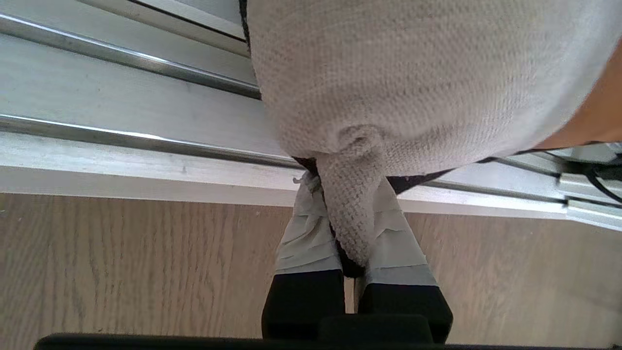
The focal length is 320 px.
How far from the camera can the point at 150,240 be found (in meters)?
0.256

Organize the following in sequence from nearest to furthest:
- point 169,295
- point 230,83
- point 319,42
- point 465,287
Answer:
point 319,42 < point 230,83 < point 169,295 < point 465,287

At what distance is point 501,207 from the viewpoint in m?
0.454

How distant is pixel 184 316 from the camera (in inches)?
11.05

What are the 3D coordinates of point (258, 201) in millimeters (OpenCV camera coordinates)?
(-38, 16, 234)

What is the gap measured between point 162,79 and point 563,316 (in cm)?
121.1

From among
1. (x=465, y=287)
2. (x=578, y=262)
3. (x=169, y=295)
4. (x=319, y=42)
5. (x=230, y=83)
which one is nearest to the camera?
(x=319, y=42)

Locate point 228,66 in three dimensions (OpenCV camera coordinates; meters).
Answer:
(-0.053, -0.072, 0.204)

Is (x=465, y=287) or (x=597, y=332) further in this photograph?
(x=597, y=332)

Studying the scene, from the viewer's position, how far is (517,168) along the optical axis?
46.0cm

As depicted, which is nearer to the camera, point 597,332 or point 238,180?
point 238,180

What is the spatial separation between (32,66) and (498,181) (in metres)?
0.492

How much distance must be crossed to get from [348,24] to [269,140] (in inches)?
5.37

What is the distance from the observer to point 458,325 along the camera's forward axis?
0.572 m

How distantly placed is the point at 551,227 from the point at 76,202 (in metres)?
0.929

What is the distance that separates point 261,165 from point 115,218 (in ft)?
0.391

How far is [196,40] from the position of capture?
191 millimetres

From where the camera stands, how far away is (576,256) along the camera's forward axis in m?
0.899

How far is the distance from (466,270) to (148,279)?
0.507 m

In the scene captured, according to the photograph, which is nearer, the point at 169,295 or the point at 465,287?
the point at 169,295

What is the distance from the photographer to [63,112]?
16.2 centimetres

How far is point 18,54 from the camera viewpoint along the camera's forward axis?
150mm

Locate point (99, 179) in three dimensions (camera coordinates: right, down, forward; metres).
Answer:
(-0.117, 0.000, 0.176)
